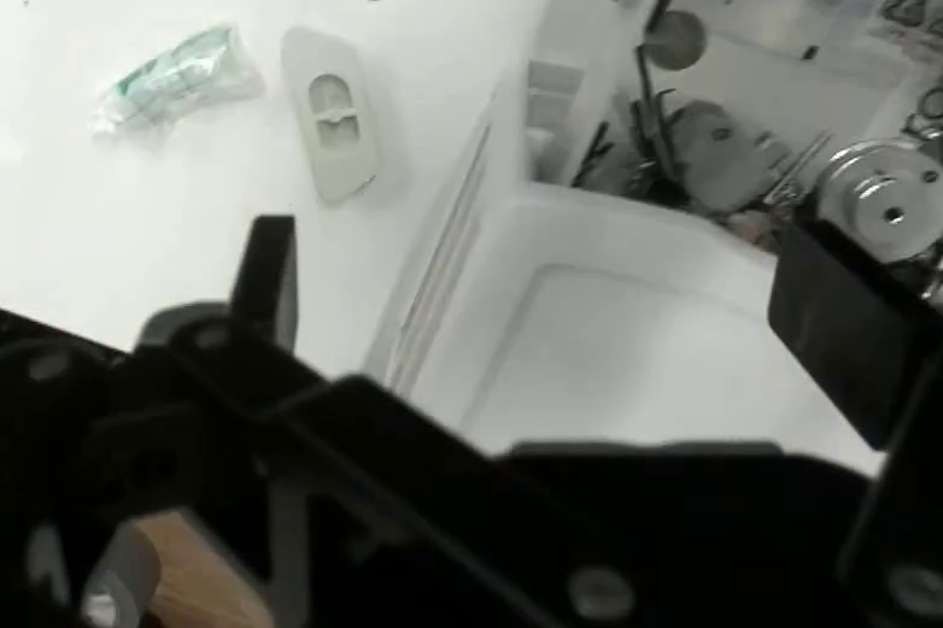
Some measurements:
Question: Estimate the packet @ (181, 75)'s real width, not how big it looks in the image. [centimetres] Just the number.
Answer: 3.7

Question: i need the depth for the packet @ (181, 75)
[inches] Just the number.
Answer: 17.7

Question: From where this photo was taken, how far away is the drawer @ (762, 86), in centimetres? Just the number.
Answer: 30.3

